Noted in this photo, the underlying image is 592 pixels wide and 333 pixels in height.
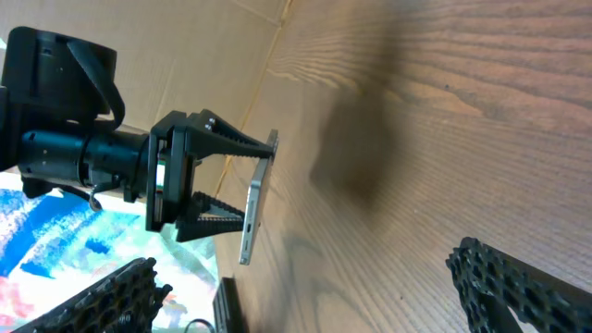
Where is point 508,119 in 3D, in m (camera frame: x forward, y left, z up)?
(0.190, -0.137, 0.029)

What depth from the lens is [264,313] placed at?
415mm

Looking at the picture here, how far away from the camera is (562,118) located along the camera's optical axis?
0.164m

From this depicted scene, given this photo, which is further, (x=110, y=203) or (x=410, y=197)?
(x=110, y=203)

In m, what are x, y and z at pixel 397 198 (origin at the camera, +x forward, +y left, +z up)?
(0.257, -0.089, -0.029)

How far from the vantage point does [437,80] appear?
253 mm

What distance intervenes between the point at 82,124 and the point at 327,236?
257mm

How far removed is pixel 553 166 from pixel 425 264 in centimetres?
10.0

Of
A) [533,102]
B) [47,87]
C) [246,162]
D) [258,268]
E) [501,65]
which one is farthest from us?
[246,162]

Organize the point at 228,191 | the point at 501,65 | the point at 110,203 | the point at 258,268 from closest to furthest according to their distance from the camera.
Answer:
the point at 501,65 < the point at 258,268 < the point at 228,191 < the point at 110,203

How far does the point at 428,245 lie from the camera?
21.7 centimetres

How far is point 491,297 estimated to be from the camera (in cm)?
6.8

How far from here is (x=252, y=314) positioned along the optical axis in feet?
1.466

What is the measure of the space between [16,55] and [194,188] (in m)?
0.669

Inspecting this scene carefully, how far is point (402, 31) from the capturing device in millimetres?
315

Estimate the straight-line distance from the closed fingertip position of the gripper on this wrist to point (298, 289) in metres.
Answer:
0.284

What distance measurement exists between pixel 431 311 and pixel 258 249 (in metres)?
0.336

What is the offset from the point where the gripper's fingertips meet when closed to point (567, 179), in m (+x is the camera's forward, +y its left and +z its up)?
(0.060, -0.143, 0.027)

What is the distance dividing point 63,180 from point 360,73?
0.323 m

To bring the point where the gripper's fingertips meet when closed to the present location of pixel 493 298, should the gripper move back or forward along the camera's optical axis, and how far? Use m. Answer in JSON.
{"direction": "back", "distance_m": 0.027}

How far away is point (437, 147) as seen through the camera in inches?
9.23

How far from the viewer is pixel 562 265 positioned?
0.147 m

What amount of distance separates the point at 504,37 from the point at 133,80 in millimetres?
753

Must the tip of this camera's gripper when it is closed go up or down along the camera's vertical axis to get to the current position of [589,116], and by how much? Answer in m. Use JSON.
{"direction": "up", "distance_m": 0.060}

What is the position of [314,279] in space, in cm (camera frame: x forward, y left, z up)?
(33.0, -2.4, -12.6)

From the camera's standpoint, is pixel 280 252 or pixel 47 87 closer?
pixel 47 87

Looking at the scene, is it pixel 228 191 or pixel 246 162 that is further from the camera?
pixel 228 191
